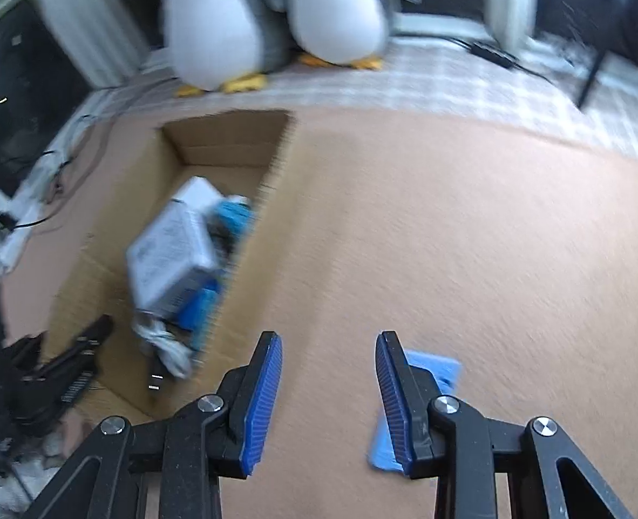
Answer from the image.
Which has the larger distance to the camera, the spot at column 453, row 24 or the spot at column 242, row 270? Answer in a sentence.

Comparing the spot at column 453, row 24 with the spot at column 242, row 270, the object at greater depth is the spot at column 453, row 24.

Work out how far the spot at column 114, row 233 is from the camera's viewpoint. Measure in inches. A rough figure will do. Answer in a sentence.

The spot at column 114, row 233 is at a depth of 11 inches.

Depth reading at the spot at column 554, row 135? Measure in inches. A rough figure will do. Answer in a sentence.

Measured from the camera, the spot at column 554, row 135 is 10 inches away.

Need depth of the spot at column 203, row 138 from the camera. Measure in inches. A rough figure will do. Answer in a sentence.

The spot at column 203, row 138 appears at a camera distance of 12 inches.

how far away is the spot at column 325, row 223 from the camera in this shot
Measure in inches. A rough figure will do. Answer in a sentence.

The spot at column 325, row 223 lies at roughly 10 inches from the camera.

